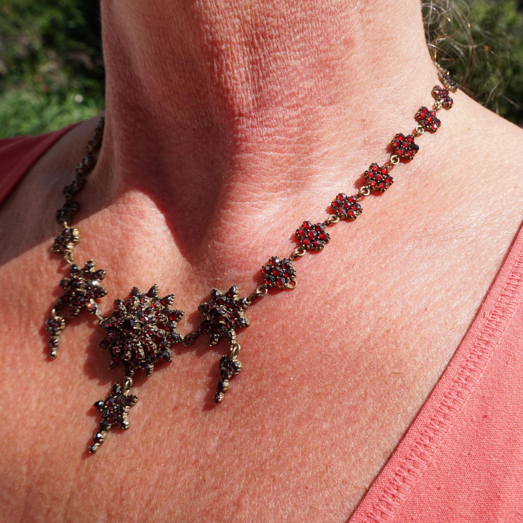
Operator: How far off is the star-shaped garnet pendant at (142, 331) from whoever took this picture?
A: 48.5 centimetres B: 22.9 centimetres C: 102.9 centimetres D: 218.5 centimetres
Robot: B
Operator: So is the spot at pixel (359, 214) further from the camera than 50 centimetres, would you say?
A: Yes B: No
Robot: B
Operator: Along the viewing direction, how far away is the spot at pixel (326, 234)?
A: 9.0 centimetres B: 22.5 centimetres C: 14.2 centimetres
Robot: B
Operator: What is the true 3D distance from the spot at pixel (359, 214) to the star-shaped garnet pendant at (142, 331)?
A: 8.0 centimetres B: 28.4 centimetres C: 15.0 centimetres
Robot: A
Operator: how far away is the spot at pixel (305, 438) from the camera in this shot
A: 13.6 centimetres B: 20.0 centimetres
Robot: B
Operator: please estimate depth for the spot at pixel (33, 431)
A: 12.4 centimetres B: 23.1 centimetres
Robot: B
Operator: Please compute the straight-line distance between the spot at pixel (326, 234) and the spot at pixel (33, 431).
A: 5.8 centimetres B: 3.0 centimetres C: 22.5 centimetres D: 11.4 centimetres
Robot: D
